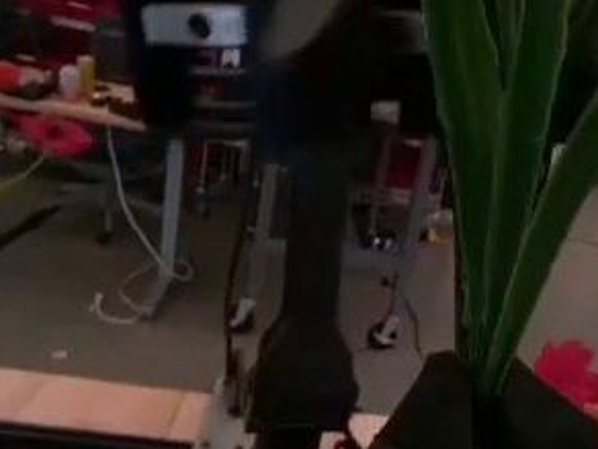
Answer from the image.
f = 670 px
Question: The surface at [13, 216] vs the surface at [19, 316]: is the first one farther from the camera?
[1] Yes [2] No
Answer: 1

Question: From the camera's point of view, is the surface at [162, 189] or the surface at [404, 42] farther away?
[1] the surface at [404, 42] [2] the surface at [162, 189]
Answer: 2

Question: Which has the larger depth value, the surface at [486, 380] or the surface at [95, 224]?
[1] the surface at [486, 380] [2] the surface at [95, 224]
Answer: 2

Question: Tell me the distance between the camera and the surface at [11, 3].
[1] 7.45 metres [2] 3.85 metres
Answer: 2

